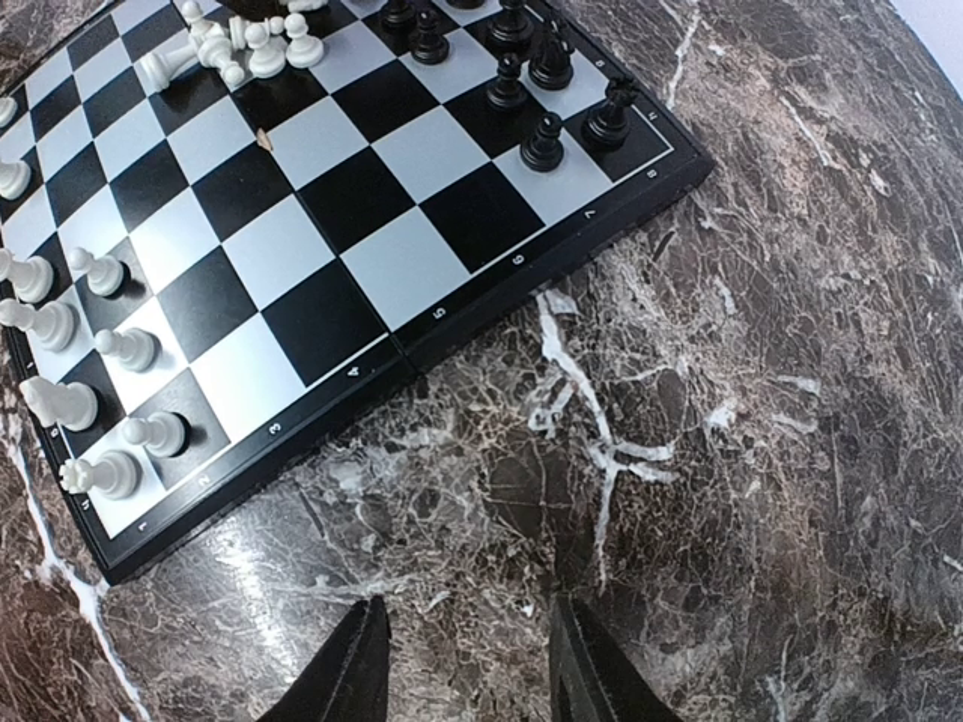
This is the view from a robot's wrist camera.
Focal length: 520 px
Prompt: If you want to line up with the board at (391, 256), is it a left or a right move?
(A) right
(B) left
Response: (B) left

Prompt: 30 cm forward along the gripper axis — would that still leave it short of the board at (391, 256)?
(A) Yes
(B) No
Response: (B) No

